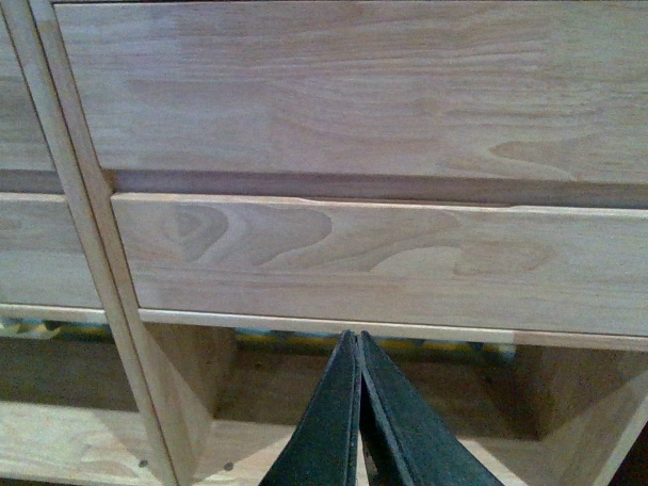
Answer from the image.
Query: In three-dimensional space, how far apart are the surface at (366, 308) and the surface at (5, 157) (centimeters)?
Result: Just about 37.7 cm.
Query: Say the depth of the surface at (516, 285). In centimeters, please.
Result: About 41.4 cm from the camera.
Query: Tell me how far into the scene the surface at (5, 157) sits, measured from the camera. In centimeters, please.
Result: The camera is 39.1 cm from the surface at (5, 157).
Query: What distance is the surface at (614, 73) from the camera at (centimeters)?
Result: The camera is 30.7 cm from the surface at (614, 73).
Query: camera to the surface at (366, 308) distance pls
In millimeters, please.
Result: Estimated at 445 mm.
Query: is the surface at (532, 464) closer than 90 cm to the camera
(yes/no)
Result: yes
